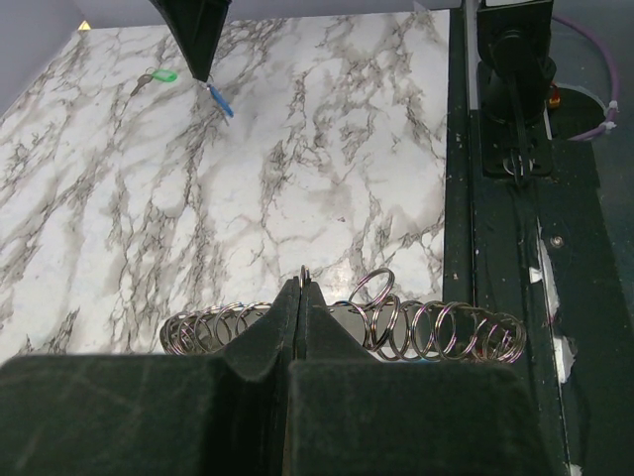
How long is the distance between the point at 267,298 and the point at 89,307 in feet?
0.651

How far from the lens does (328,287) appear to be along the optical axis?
386mm

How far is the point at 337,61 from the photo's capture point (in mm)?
580

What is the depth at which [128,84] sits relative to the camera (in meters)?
0.633

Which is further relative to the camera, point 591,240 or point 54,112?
point 54,112

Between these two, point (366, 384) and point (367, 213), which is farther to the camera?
point (367, 213)

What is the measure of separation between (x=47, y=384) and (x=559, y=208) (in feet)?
1.471

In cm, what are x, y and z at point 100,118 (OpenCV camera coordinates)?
(-33.9, -19.2, 59.4)

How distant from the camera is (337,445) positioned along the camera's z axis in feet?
0.097

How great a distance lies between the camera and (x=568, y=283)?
35.0 centimetres

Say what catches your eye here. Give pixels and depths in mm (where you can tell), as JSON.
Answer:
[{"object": "keyring", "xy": [436, 329]}, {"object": "green key", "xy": [164, 76], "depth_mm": 627}]

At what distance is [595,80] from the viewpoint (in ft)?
1.570

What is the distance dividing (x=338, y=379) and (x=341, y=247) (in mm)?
376

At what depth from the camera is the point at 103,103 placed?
24.19 inches

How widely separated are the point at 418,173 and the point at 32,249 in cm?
47.7

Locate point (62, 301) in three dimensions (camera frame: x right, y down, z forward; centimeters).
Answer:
(-28.4, 6.5, 42.5)

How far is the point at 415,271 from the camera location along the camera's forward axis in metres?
0.381

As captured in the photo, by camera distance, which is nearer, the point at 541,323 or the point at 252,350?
the point at 252,350
